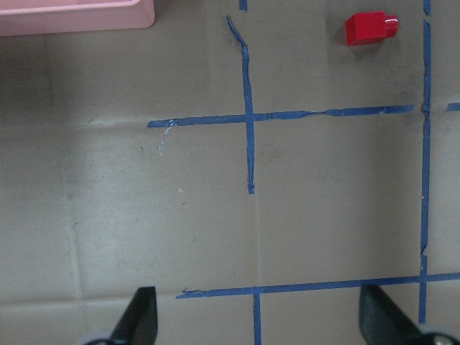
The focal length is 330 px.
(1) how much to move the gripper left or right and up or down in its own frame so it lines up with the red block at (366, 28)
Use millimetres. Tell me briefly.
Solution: It's 146 millimetres right and 205 millimetres up.
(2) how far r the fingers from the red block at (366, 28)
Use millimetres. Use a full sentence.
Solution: The distance from the fingertips to the red block at (366, 28) is 360 millimetres.
